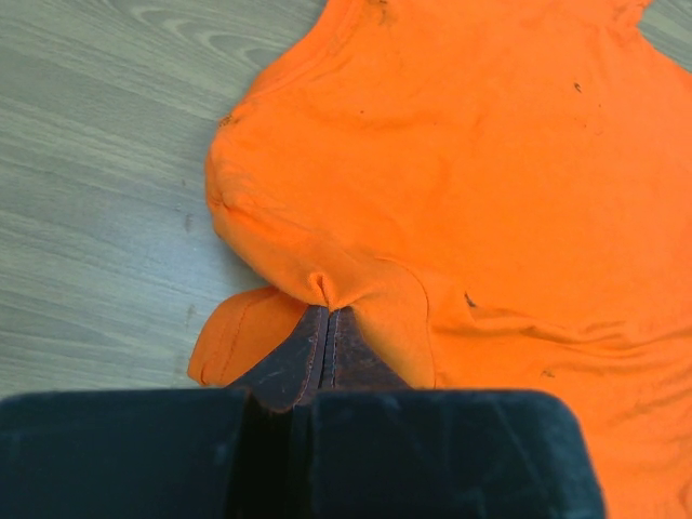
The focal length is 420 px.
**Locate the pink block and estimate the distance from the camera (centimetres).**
Not in view

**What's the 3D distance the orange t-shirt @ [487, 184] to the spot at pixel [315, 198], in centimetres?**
13.9 cm

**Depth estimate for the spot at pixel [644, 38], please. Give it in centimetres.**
41.0 cm

